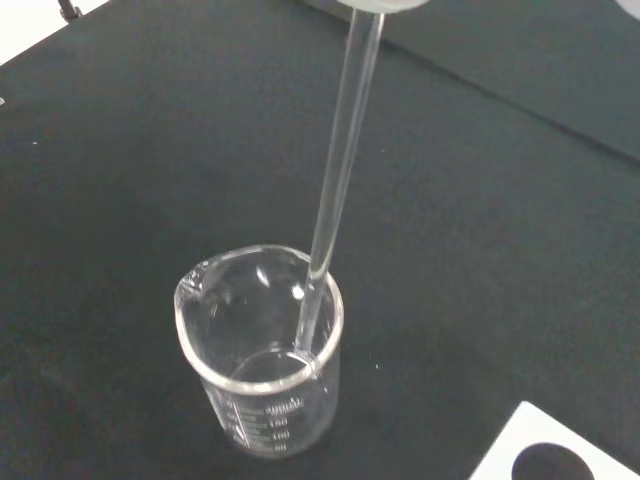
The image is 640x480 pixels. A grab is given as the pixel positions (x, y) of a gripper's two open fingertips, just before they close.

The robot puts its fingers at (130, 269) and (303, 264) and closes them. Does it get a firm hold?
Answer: No

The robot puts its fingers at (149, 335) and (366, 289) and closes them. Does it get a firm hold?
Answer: Yes

